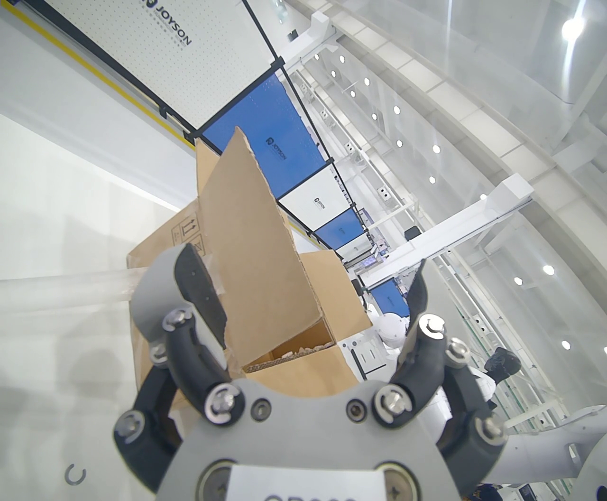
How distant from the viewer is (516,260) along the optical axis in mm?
5190

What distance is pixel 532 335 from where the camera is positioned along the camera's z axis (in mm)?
5200

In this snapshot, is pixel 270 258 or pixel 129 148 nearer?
pixel 270 258

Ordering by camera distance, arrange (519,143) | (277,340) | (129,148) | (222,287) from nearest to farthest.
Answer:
1. (277,340)
2. (222,287)
3. (129,148)
4. (519,143)

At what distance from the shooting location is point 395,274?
5.80 metres

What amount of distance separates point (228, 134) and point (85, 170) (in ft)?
7.51

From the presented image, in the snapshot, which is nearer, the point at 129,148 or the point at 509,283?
the point at 129,148

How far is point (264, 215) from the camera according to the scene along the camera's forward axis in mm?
225

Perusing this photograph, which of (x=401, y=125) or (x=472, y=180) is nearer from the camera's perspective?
(x=472, y=180)

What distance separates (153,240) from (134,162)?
4.983 ft

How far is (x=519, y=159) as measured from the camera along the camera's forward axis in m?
4.11

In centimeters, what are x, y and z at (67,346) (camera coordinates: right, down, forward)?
(-26.4, 10.5, 22.9)

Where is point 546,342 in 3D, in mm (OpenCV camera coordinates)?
(5809, 2253, 5037)

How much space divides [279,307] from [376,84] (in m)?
7.87

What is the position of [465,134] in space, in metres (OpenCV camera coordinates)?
(3.451, -2.556, 4.799)

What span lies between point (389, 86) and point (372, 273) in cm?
501.7

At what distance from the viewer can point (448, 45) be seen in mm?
4307

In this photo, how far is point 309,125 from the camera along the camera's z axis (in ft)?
8.92

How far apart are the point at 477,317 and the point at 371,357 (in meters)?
5.22

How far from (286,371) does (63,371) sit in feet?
0.78

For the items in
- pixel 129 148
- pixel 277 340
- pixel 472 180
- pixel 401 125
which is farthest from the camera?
pixel 401 125

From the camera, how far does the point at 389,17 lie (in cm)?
501.4

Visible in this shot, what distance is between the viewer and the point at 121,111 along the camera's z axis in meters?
1.50
